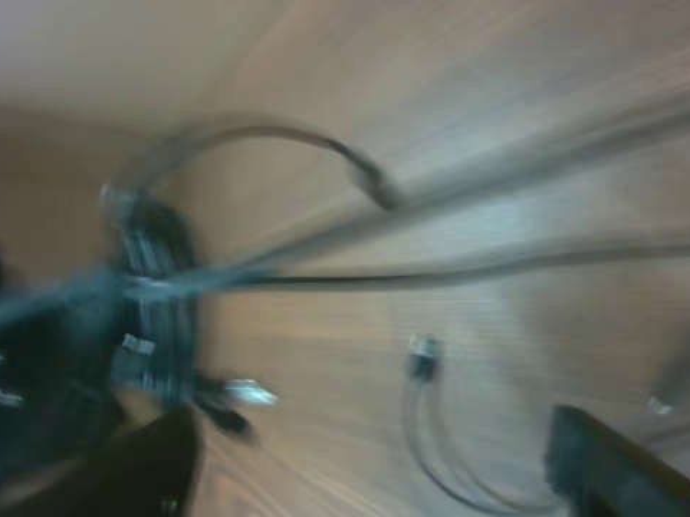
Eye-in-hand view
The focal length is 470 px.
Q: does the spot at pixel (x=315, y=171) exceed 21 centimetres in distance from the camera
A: yep
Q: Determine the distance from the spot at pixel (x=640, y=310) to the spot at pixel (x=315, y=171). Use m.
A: 0.331 metres
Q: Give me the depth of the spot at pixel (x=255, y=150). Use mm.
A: 600 millimetres
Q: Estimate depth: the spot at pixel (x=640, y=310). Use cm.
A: 21.7 centimetres
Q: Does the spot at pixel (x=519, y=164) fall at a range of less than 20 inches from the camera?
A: yep
